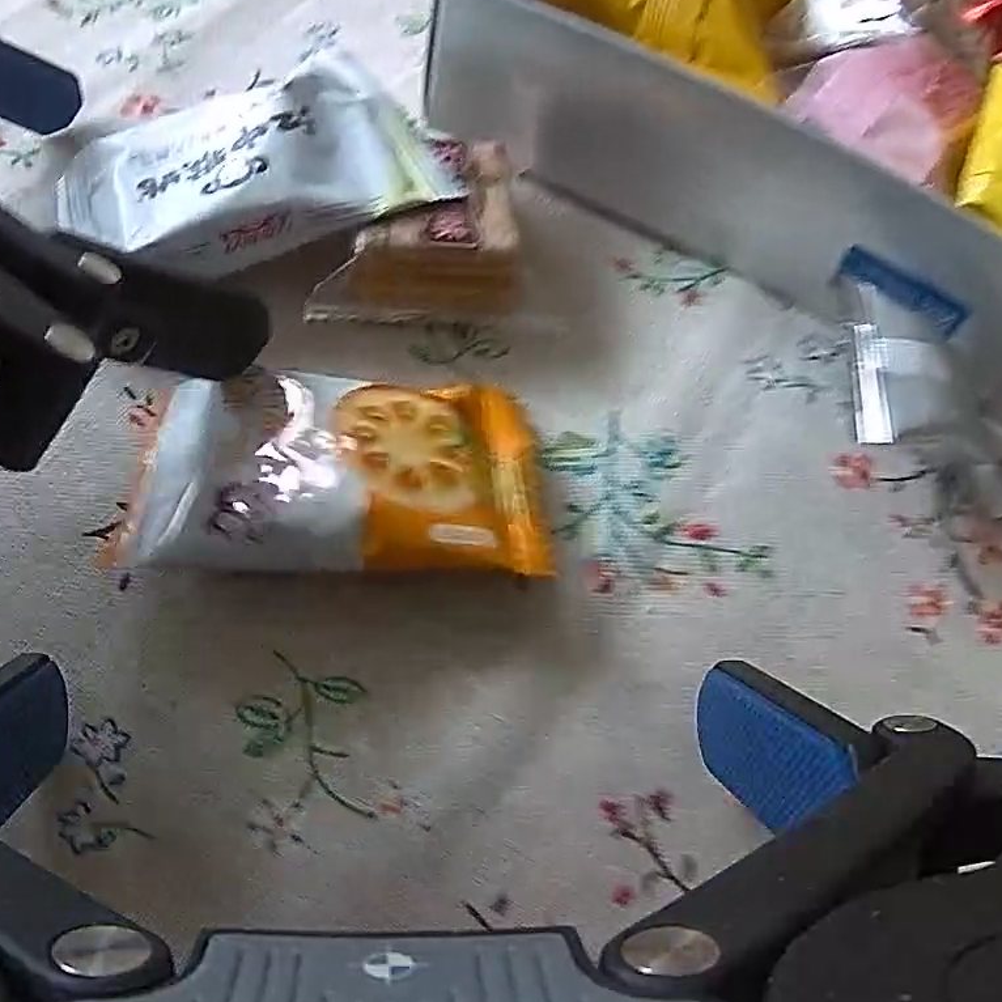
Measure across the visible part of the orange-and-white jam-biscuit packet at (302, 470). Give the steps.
Actual size ~ 7.0 cm
Edge pixels: (144, 468), (536, 475)
Size in the image = sqrt((536 - 144)**2 + (475 - 468)**2) = 392 px
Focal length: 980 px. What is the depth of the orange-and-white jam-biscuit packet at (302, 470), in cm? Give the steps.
Distance from the camera = focal length * actual size / size in the image = 980 * 7.0 / 392 = 17.5 cm
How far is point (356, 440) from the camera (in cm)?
16.8
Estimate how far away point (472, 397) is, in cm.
18.5
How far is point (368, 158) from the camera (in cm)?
20.5
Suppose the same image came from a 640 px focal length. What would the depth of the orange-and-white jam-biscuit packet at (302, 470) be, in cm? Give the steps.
Distance from the camera = focal length * actual size / size in the image = 640 * 7.0 / 392 = 11.4 cm
